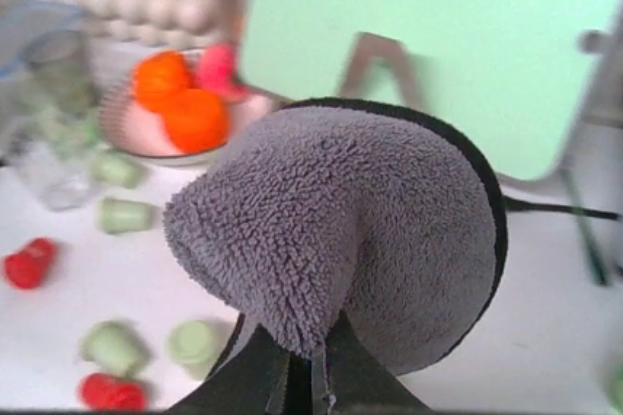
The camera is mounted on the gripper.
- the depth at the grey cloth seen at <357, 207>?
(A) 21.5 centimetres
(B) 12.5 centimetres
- (B)
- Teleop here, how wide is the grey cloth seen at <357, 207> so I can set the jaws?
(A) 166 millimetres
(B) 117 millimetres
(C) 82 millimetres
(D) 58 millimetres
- (C)
